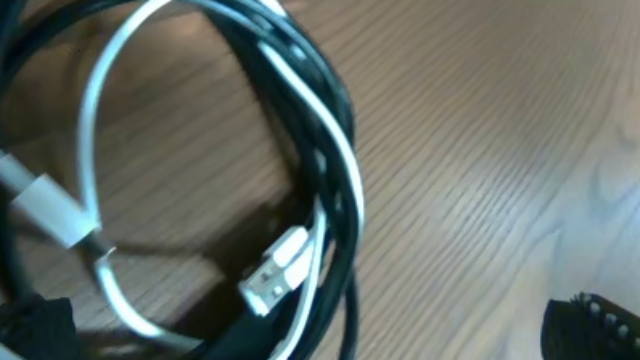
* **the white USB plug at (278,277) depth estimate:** 15 centimeters
